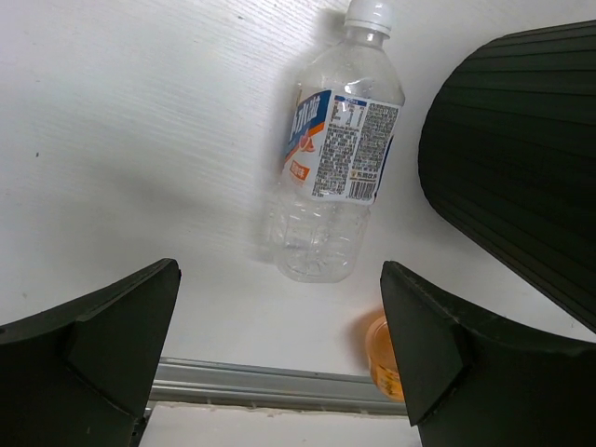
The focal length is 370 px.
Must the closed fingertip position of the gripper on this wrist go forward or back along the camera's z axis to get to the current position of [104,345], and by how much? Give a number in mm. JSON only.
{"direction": "back", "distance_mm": 56}

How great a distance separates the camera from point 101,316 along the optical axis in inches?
3.60

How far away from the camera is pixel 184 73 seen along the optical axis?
248 millimetres

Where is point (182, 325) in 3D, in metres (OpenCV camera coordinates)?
(-0.099, 0.090, 0.333)

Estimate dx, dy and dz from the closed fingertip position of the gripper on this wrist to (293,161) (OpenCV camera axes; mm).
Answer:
(7, -59, 89)

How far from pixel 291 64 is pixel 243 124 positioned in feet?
0.180

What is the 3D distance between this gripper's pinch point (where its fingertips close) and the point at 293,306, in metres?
0.221

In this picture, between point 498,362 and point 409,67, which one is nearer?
point 498,362

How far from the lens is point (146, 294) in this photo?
0.120 meters

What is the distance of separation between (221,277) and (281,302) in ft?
0.222

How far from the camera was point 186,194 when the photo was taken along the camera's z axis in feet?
0.929

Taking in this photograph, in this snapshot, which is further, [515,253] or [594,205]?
[515,253]

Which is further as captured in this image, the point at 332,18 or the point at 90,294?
the point at 332,18

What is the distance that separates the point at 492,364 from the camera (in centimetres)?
6.7

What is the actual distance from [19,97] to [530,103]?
0.322m

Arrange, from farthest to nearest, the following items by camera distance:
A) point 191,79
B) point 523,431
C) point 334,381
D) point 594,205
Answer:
point 334,381 > point 191,79 > point 594,205 > point 523,431

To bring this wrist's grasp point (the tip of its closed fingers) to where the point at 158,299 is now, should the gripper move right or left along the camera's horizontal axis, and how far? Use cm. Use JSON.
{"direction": "left", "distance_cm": 4.2}

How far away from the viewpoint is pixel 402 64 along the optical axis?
0.289 meters

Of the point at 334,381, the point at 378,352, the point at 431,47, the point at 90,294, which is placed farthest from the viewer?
the point at 334,381

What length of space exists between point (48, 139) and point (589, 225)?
32.6cm

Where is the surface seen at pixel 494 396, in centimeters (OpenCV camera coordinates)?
(3.7, 3.1, 6.7)

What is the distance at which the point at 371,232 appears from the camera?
350 mm

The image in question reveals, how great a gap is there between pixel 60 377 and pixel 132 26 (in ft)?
0.739

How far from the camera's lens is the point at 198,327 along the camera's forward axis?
34.0cm

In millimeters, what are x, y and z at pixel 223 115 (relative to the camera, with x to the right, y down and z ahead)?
(-49, -81, 266)

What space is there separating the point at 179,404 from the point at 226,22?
348mm

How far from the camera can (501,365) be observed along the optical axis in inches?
2.52
